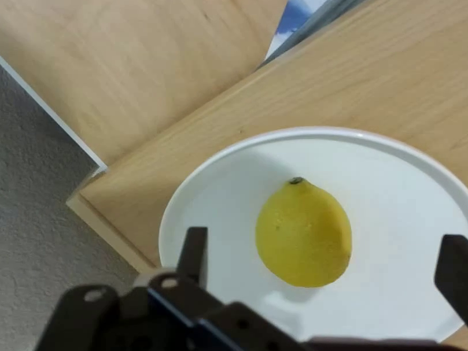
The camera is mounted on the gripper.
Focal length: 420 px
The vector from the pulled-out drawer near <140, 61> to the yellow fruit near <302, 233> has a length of 0.18 m.
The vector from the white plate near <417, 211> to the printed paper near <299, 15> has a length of 0.16 m.
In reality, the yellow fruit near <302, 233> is 0.07 m wide.
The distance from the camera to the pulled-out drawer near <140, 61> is 0.33 m.
